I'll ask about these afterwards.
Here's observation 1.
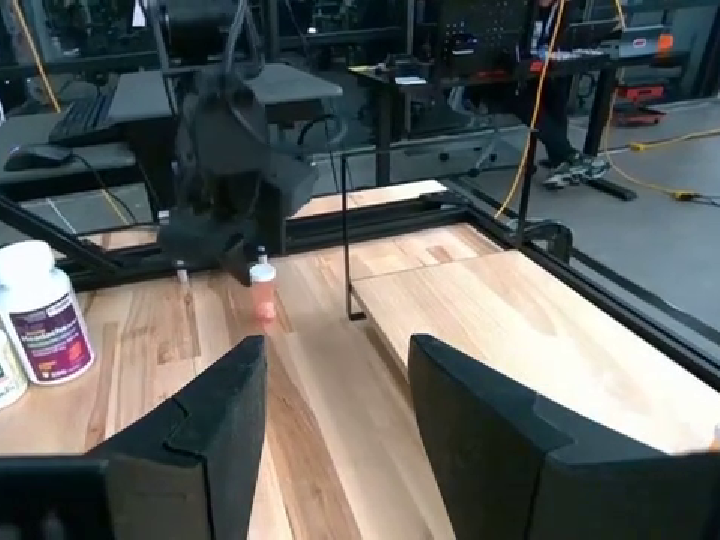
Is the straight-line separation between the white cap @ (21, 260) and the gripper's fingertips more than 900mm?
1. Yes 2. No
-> 2. No
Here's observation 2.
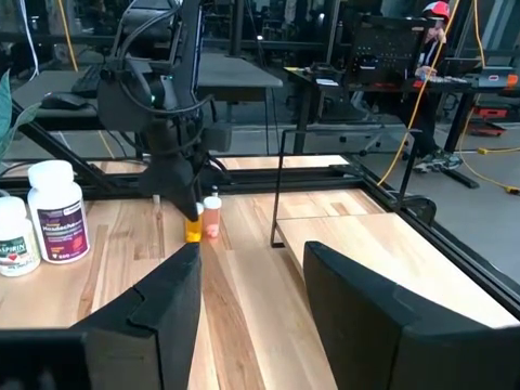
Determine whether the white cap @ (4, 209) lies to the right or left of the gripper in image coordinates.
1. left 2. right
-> 1. left
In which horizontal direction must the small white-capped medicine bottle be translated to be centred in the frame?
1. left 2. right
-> 2. right
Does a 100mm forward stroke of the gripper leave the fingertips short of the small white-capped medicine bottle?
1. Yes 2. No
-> 1. Yes
